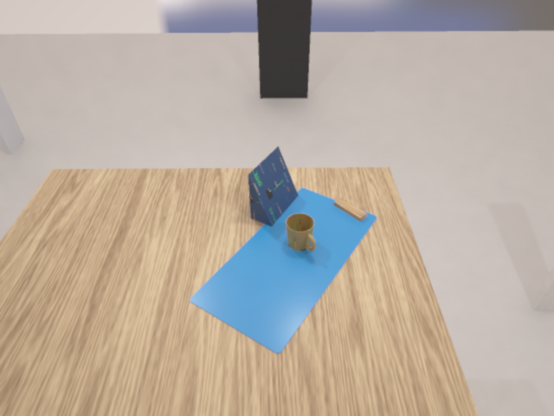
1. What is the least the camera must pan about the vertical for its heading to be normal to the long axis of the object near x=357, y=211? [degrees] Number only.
48
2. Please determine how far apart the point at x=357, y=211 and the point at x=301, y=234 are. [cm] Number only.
22.0
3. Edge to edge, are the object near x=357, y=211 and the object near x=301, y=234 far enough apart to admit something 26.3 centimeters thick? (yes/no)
No
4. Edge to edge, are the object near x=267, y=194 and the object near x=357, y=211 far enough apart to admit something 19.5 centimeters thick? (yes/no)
No
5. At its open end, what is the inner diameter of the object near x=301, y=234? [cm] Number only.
6.8
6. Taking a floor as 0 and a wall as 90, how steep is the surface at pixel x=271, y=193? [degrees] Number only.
65
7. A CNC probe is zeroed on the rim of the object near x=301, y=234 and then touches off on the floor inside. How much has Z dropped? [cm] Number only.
6.5
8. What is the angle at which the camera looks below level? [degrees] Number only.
40
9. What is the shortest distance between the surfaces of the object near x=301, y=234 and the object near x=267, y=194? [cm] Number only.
6.5
